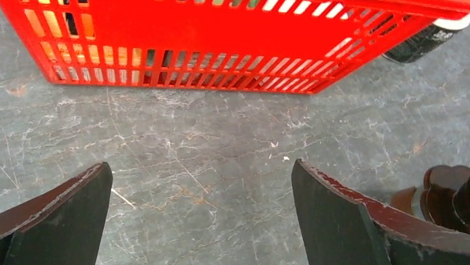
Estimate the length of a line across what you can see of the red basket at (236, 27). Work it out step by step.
Physical size: about 41.3 cm
Opposite edges: (5, 14), (467, 14)
Size in the image = 467 - 5 = 462 px
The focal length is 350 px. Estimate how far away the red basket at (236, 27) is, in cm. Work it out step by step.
Distance = focal length * physical size / size in the image = 350 * 41.3 / 462 = 31.3 cm
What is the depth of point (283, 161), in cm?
47.0
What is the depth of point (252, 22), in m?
0.325
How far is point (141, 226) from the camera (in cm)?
39.2
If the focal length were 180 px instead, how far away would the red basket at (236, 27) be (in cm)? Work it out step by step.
Distance = focal length * physical size / size in the image = 180 * 41.3 / 462 = 16.1 cm
